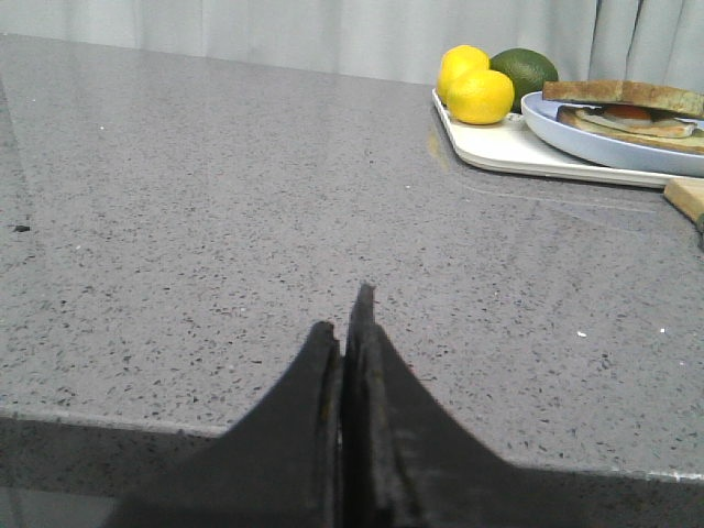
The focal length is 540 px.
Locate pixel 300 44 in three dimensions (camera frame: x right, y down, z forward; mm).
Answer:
(-71, -265, 736)

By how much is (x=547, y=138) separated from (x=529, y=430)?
36.0 centimetres

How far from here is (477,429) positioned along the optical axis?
198 mm

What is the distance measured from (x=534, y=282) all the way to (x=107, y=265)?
0.732 feet

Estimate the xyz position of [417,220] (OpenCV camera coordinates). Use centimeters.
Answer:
(4.2, -1.2, 35.2)

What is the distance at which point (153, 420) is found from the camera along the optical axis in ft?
0.61

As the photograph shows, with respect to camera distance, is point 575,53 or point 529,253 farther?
point 575,53

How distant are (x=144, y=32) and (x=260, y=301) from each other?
616 millimetres

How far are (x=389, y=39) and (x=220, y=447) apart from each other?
72.9 cm

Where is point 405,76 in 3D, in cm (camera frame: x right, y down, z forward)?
(7.3, -22.7, 75.4)

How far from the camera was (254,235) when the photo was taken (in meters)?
0.31

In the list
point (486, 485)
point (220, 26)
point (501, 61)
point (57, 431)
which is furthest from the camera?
point (220, 26)

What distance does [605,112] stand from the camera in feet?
1.71

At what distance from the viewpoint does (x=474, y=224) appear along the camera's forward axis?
13.97 inches

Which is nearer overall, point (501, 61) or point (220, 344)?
point (220, 344)

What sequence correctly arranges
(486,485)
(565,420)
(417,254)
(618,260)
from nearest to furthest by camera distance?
(486,485)
(565,420)
(417,254)
(618,260)

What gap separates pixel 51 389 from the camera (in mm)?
195

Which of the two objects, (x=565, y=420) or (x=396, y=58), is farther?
(x=396, y=58)

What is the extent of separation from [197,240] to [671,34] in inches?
28.02

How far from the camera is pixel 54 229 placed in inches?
11.64

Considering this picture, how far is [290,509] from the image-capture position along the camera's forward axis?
5.5 centimetres

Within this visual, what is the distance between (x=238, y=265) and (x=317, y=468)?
225 millimetres

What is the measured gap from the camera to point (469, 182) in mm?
427
